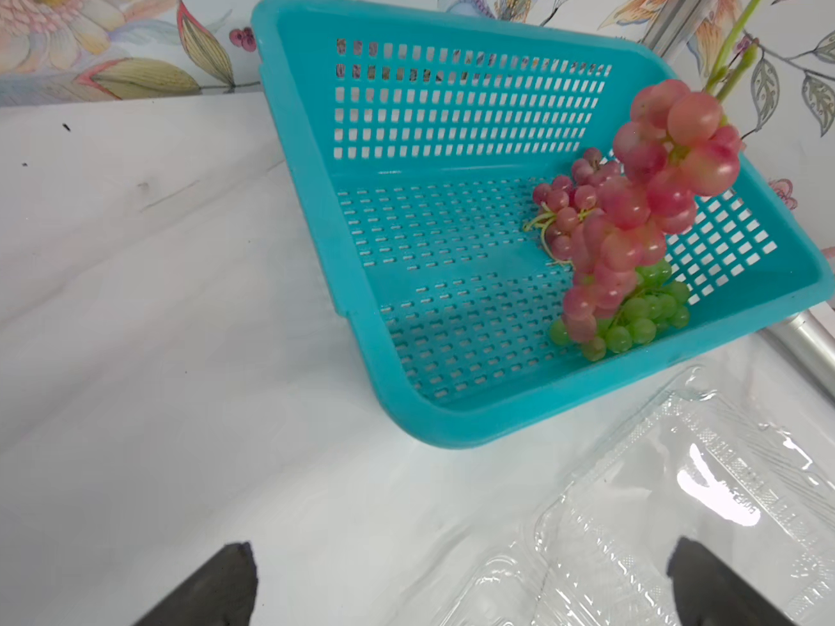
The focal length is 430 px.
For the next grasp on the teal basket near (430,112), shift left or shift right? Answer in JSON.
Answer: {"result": "left"}
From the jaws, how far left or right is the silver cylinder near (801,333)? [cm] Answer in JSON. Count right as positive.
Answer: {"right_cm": 31.1}
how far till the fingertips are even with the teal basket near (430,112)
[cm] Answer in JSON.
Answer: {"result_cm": 30.3}
